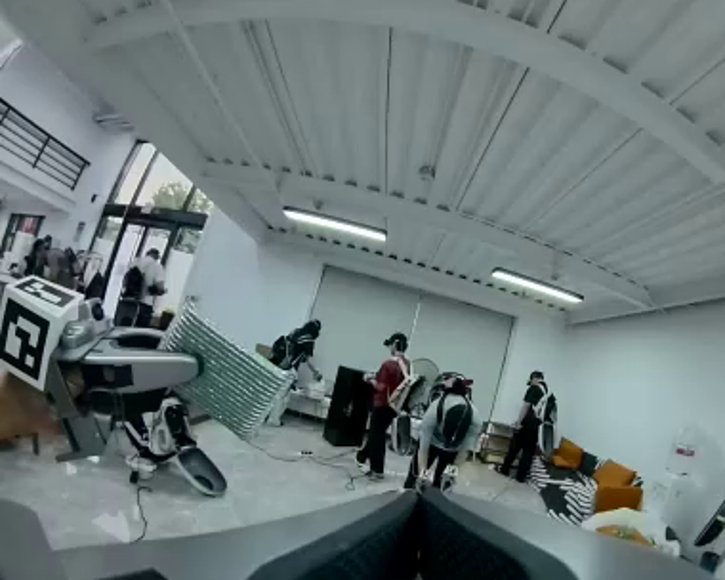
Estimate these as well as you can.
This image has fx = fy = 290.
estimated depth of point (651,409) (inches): 80
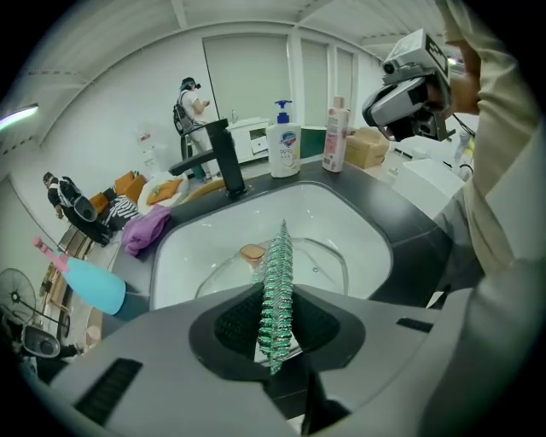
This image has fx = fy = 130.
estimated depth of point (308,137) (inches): 84
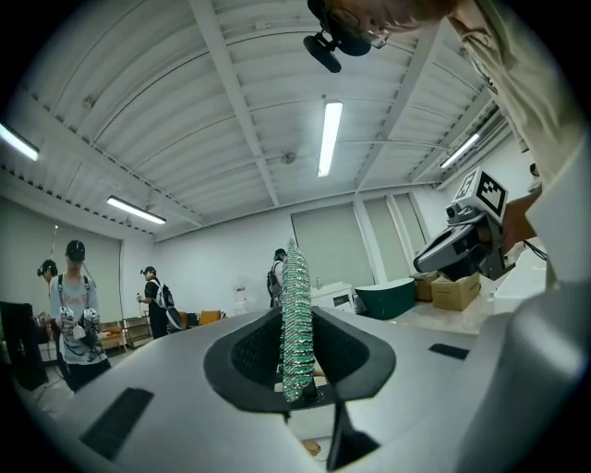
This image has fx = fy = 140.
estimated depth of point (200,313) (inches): 101
